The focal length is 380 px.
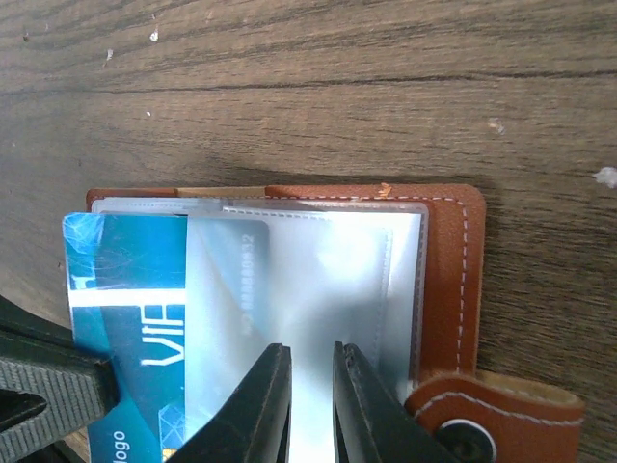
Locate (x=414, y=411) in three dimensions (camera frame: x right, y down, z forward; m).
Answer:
(0.022, 0.038, 0.078)

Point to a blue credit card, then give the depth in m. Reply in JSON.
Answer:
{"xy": [125, 280], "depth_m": 0.103}

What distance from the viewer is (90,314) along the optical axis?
0.344ft

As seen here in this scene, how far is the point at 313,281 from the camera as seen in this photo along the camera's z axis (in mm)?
96

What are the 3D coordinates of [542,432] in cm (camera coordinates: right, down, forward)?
(4.4, 3.7, 6.9)

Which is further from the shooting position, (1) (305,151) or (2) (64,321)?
(2) (64,321)

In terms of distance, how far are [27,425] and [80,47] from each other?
0.546ft

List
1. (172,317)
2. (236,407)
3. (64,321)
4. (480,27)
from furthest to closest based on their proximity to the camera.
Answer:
1. (64,321)
2. (172,317)
3. (480,27)
4. (236,407)

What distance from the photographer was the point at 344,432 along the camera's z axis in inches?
2.98

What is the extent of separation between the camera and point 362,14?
99mm

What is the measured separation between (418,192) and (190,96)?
3.71 inches

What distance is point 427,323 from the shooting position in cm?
8.6

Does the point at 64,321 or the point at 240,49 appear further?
the point at 64,321

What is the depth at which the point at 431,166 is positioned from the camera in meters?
0.090

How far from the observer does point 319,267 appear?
9.5cm

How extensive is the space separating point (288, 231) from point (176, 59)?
0.295 ft

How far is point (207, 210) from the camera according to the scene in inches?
4.17

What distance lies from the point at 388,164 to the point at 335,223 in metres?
0.020
